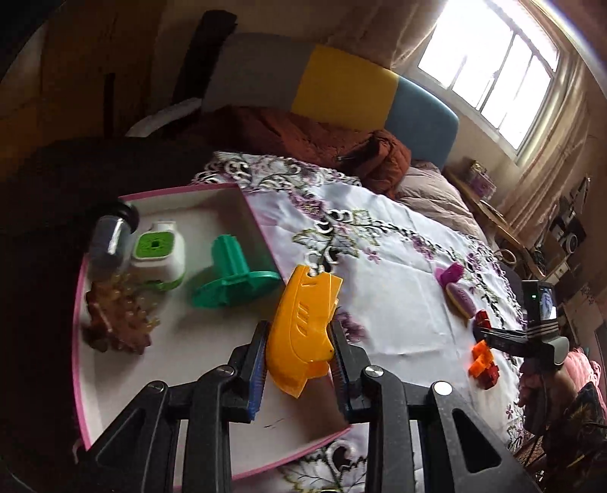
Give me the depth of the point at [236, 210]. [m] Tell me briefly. The point at [236, 210] sits 0.284 m from the camera.
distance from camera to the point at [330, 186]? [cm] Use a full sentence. The point at [330, 186] has a depth from the camera of 42.0 cm.
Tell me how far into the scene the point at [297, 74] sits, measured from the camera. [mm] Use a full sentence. From the viewpoint of this photo, the point at [297, 74] is 687 mm away.
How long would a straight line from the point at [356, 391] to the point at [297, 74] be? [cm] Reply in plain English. Straight-line distance, the point at [356, 391] to the point at [297, 74]: 100.2 cm.
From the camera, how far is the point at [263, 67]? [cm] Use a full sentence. The distance from the camera to the point at [263, 67] is 66.6 cm.
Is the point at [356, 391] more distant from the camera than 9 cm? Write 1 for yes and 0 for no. 0
